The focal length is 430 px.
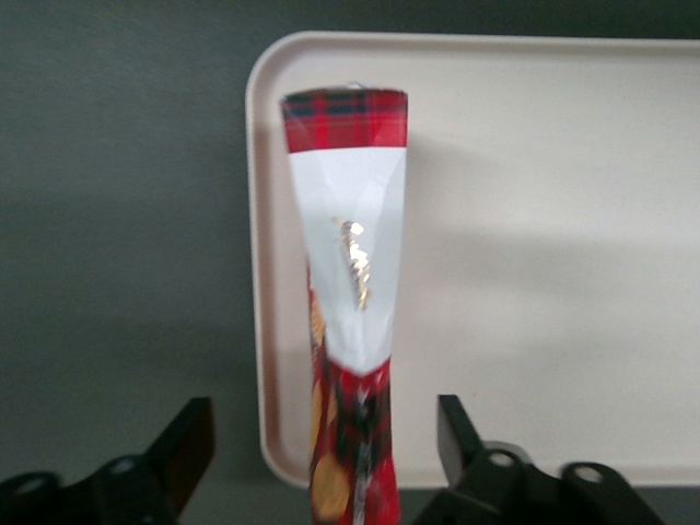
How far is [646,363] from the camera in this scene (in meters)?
0.274

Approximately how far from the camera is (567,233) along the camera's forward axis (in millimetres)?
254

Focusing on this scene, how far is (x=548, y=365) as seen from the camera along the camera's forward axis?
0.272 m

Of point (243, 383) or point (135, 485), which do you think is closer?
point (135, 485)

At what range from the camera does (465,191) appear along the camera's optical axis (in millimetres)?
246

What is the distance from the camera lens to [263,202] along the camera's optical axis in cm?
24.3

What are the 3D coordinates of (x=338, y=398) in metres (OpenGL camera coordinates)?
(-0.005, -0.044, -0.142)

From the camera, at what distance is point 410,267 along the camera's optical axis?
0.255m

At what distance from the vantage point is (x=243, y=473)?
28.4cm

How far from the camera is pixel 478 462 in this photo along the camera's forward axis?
0.351ft

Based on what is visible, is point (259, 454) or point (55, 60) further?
point (259, 454)

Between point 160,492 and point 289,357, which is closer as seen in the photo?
point 160,492

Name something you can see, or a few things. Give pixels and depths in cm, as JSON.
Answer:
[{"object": "beige tray", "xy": [547, 275], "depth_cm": 25.9}, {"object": "red cookie box", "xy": [348, 219], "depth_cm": 13.3}]

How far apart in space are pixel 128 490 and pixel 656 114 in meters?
0.301

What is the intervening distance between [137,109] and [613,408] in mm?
346

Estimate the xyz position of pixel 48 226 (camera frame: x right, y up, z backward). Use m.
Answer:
(-0.176, 0.024, -0.244)

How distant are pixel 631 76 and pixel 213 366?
29.8cm

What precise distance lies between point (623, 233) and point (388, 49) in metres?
0.176
